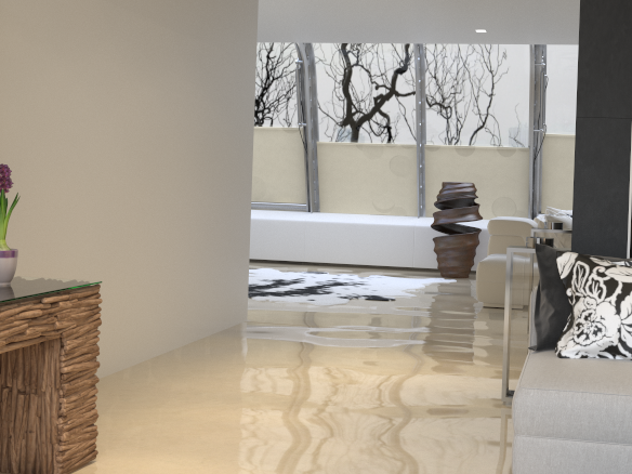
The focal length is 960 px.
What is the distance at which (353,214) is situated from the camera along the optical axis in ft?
44.2

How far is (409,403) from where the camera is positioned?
5300 millimetres

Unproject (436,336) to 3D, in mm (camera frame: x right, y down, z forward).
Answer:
(958, 784, 7607)

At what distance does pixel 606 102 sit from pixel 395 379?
6.99ft

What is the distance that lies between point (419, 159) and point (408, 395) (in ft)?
25.6

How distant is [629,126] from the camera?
194 inches

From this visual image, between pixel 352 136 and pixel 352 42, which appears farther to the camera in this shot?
pixel 352 136

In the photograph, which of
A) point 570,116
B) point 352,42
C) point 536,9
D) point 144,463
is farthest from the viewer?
point 570,116

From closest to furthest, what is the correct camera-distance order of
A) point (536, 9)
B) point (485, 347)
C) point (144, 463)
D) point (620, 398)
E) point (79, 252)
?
point (620, 398)
point (144, 463)
point (79, 252)
point (485, 347)
point (536, 9)

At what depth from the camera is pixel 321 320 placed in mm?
8274

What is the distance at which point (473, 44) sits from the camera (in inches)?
487

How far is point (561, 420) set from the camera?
375cm

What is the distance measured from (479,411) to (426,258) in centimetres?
786

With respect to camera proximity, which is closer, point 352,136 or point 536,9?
point 536,9

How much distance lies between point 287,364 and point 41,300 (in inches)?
112

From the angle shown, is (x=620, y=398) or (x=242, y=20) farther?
(x=242, y=20)

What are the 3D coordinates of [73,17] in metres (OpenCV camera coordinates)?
(-1.31, -1.18, 5.24)

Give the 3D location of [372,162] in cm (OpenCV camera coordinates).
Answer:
(79, -104, 1337)

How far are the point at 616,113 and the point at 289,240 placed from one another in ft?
28.7

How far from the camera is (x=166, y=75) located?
21.0 feet

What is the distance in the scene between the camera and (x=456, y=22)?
985 centimetres

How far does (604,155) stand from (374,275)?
7.32m

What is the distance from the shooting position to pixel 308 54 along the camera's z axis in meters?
13.1
